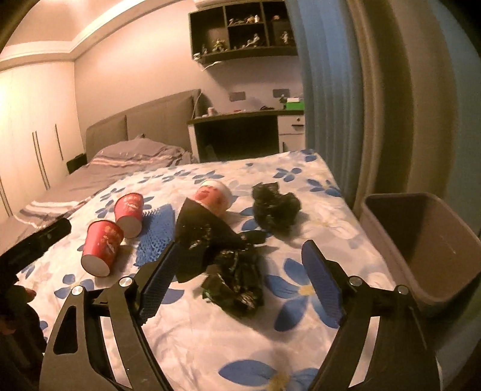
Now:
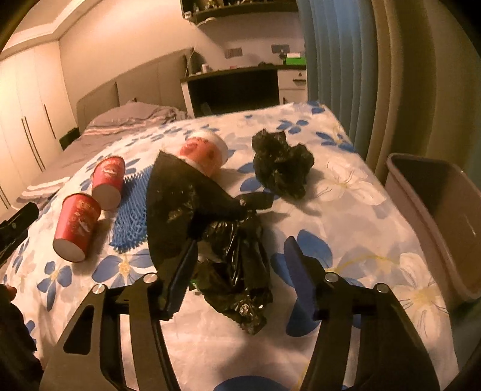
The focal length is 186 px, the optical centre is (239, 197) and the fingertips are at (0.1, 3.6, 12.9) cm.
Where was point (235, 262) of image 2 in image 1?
[238, 277]
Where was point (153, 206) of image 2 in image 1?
[179, 237]
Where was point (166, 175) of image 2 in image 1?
[190, 215]
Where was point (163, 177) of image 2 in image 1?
[187, 217]
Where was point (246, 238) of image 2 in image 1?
[246, 262]
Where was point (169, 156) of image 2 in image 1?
[193, 203]
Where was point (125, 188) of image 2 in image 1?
[144, 221]
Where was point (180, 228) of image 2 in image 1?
[199, 253]
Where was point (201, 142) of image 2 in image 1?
[212, 189]
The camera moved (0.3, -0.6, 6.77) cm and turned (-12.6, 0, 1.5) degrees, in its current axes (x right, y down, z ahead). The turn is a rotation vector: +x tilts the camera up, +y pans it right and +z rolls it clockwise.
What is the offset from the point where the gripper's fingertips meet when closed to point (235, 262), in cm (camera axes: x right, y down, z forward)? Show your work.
In image 1: (238, 277)
Lens distortion: too large to triangulate
Depth by eye ≈ 13.0 cm
Right of the camera ≈ -0.3 cm
Down from the camera ≈ 4.8 cm
Offset = (right, down, depth) - fingertips = (-0.3, 4.8, 13.0) - (0.1, 3.6, 12.9) = (-0.4, 1.2, 0.1) cm
Is that point where the fingertips would close? maybe
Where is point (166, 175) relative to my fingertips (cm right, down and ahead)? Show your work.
In image 1: (190, 215)
Lens distortion: too large to triangulate
Depth by eye ≈ 14.4 cm
Right of the camera ≈ -6.1 cm
Down from the camera ≈ -1.8 cm
Offset = (right, down, depth) - fingertips = (-6.1, -1.8, 14.4) - (0.1, 3.6, 12.9) = (-6.2, -5.4, 1.5) cm
Is that point where the fingertips would close? no
